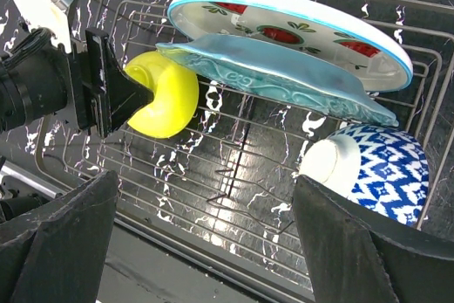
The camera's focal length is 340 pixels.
Query: Imagine arms parked at each side of the frame. Which arm, left or right, would need to stretch more to reach the blue-white patterned bowl near (376, 163)?
Result: left
Query: Should the camera pan left to bring the blue-white patterned bowl near (376, 163) to the centre of the shot?
Result: no
